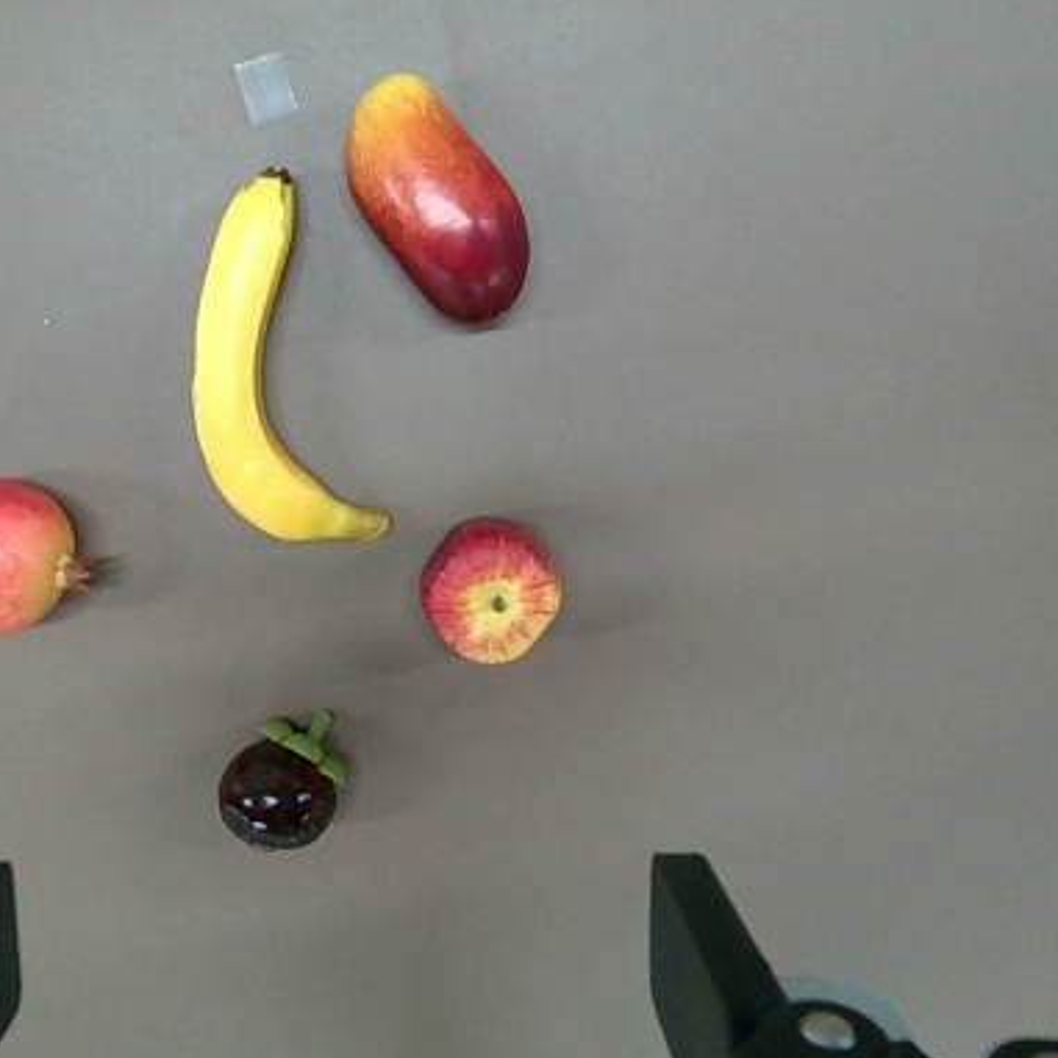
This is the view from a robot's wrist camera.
> If your gaze crosses the photo side to side and lands on the apple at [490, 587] later than the banana, which edge is it heading toward, right or left?
right
> If the camera photo were rotated 360 degrees, which side of the apple would the banana appear on: left or right?
left
